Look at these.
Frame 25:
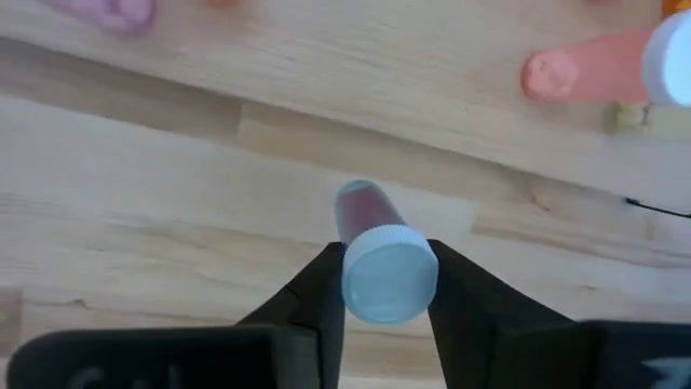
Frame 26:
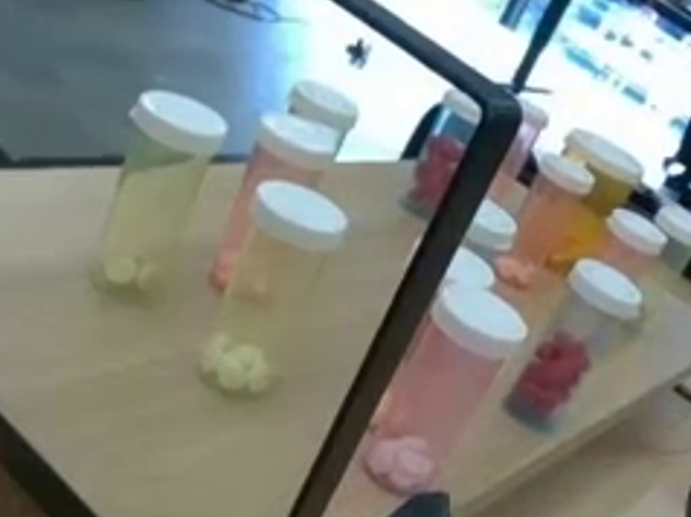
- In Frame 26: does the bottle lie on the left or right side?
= left
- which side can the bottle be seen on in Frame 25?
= right
